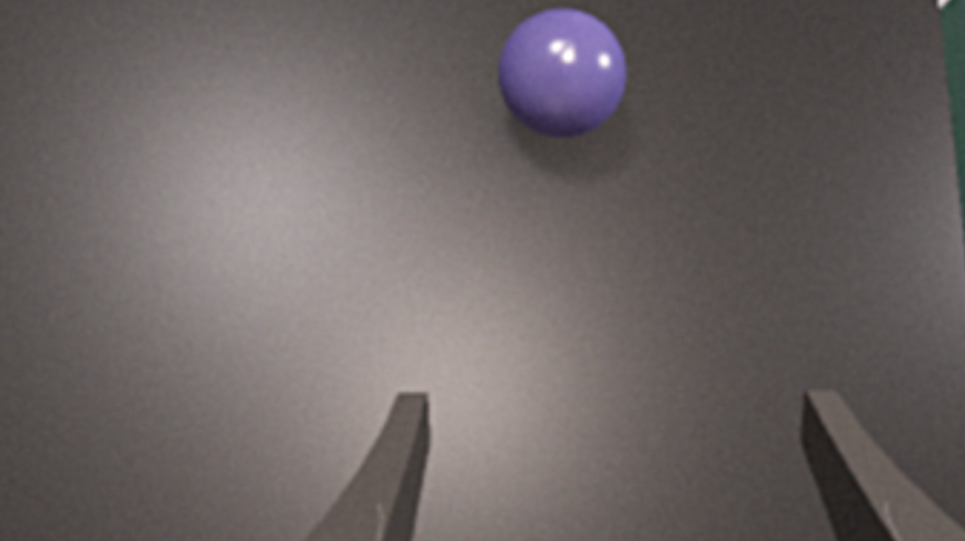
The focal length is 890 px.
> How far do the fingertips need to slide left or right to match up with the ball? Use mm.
Left 7 millimetres.
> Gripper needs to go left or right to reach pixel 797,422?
Right.
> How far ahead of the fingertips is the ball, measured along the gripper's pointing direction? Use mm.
293 millimetres.
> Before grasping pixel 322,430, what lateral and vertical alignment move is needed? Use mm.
Left 116 millimetres, down 152 millimetres.
